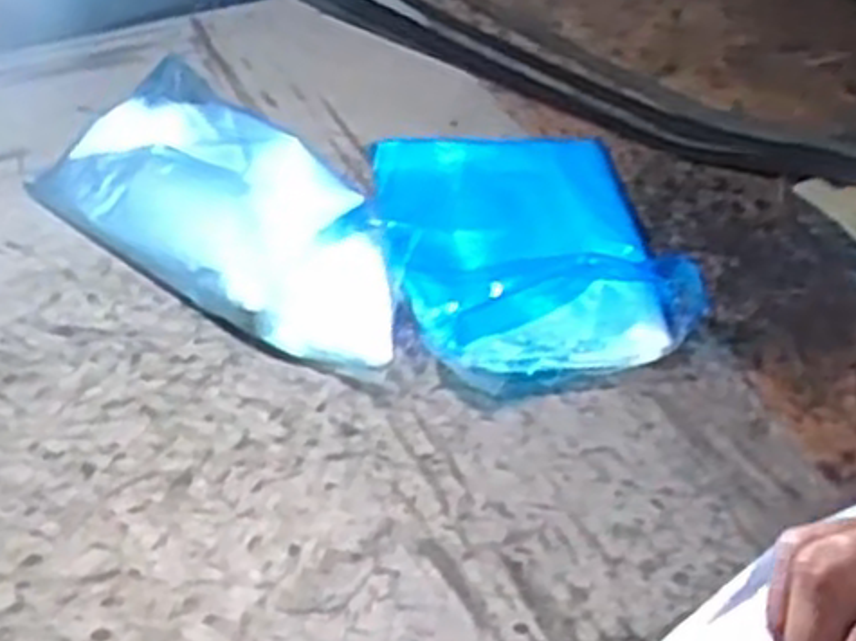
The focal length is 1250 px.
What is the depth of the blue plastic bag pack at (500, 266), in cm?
110.4
